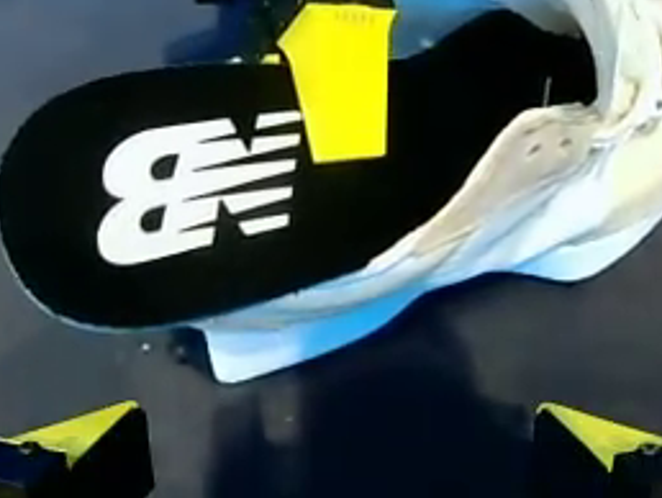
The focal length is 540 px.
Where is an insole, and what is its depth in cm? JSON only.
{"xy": [160, 196], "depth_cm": 11.9}
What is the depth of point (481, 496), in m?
0.188
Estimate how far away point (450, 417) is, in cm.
20.2
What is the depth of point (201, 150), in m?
0.125
